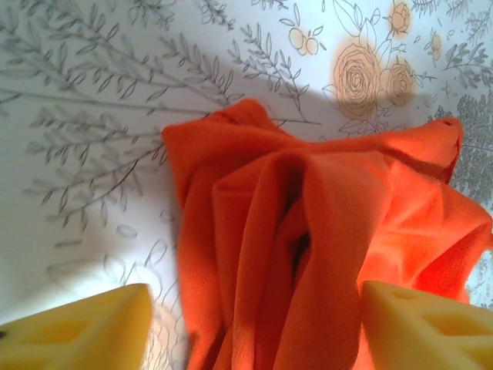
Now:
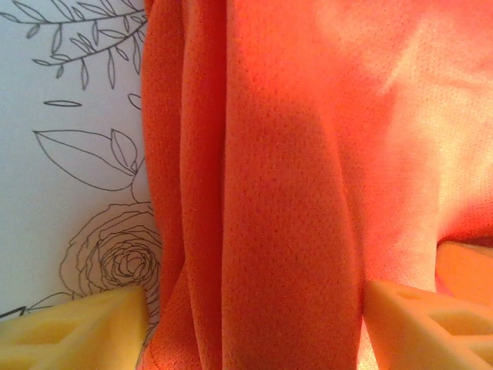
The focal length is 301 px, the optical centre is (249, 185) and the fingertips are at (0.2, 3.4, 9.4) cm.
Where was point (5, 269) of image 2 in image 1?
out of view
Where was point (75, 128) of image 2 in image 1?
[77, 259]
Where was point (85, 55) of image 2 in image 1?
[85, 205]
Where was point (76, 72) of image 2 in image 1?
[77, 219]
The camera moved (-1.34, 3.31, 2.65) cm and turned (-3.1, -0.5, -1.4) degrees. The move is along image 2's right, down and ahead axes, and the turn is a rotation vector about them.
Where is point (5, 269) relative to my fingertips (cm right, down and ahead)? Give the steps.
Same point in image 1: out of view, so can't triangulate
Estimated depth ≈ 7.4 cm
Right of the camera = (x − centre x) × depth ÷ focal length = (5 − 249) × 7.4 ÷ 301 = -6.0 cm
Down from the camera = (y − centre y) × depth ÷ focal length = (269 − 185) × 7.4 ÷ 301 = 2.1 cm
Offset = (right, down, depth) − fingertips = (-6.0, 2.1, 7.4) − (0.2, 3.4, 9.4) = (-6.2, -1.3, -2.0) cm
Between the fingers? no
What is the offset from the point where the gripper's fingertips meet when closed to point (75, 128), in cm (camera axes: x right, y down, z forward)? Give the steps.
Same point in image 1: (77, 259)
Lens distortion: small
Corrected for the turn = (77, 259) rotated by (3.1, 0.5, 1.4) degrees = (81, 238)
Shift in y = 238 − 128 = 110 px
Pixels from centre = 238 − 185 = 53 px
Depth = (focal length × move down − pixels from centre × move ahead) ÷ shift = (301 × 3.31 − 53 × 2.65) ÷ 110 = (996.31 − 140.45) ÷ 110 = 855.86 ÷ 110 = 7.8 cm
Right of the camera = (x − centre x) × depth ÷ focal length = (75 − 249) × 7.8 ÷ 301 = -4.5 cm
Down from the camera = (y − centre y) × depth ÷ focal length = (128 − 185) × 7.8 ÷ 301 = -1.5 cm
Offset = (right, down, depth) − fingertips = (-4.5, -1.5, 7.8) − (0.2, 3.4, 9.4) = (-4.7, -4.9, -1.6) cm
Between the fingers? no
